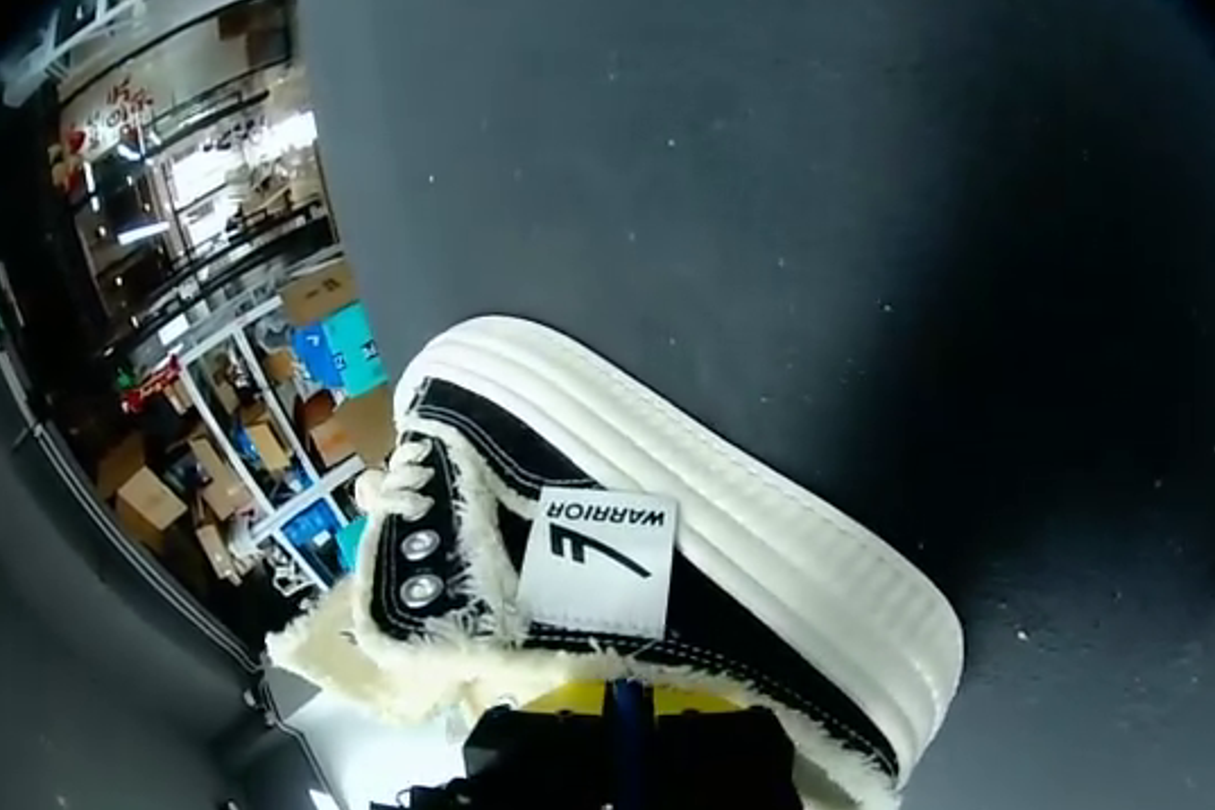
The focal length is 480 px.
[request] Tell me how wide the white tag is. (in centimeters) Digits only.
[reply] 3.2
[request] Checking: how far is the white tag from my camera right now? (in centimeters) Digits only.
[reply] 10.4
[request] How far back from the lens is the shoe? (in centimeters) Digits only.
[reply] 14.9
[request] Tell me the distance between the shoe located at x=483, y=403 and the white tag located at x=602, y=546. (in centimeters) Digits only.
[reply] 7.2
